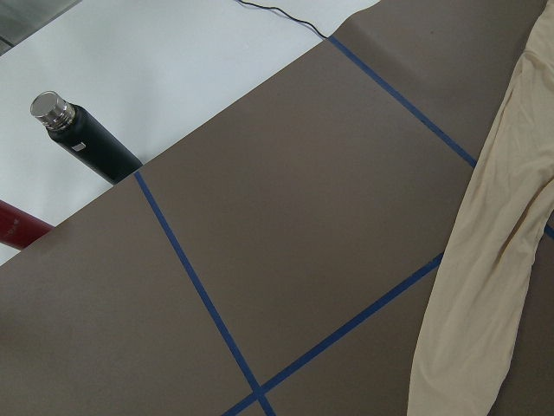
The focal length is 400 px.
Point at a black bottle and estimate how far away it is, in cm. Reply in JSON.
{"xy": [72, 127], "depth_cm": 63.1}
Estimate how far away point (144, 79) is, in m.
0.907
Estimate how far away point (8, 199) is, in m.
0.849
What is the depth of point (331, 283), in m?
0.525
